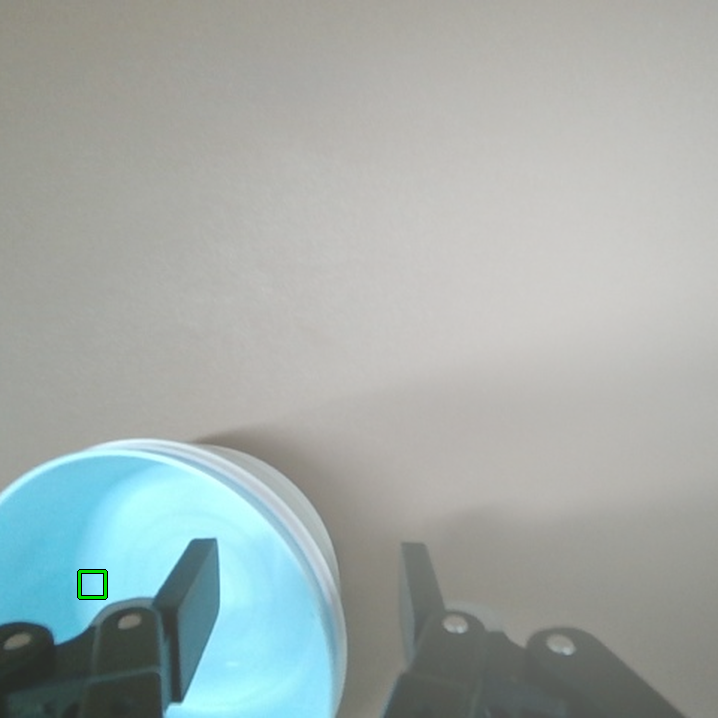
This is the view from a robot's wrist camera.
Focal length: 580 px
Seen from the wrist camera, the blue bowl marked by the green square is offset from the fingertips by eight centimetres to the left.
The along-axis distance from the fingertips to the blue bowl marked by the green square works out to four centimetres.
